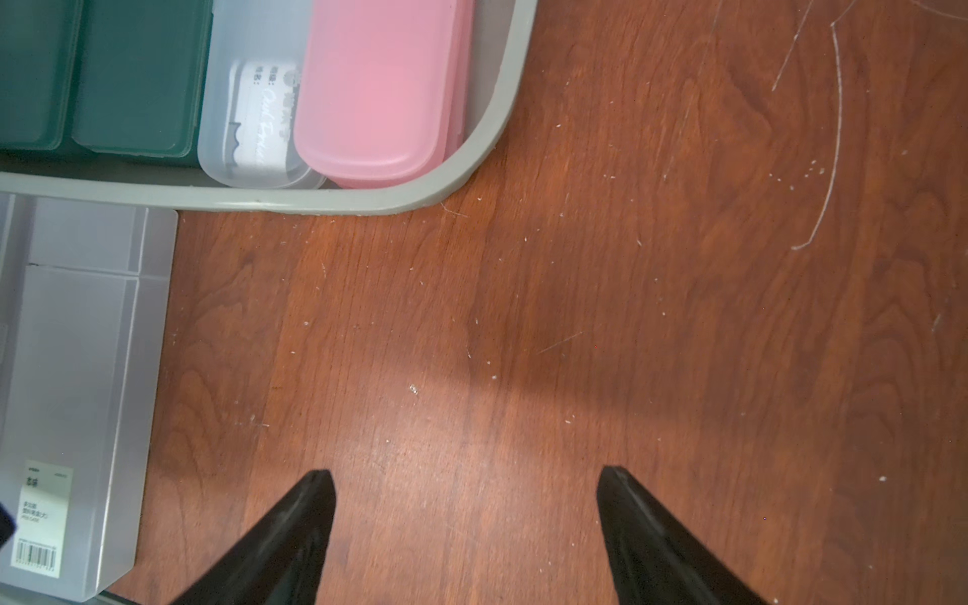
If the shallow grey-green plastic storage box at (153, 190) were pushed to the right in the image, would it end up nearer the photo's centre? yes
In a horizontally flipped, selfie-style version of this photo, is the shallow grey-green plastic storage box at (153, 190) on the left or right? right
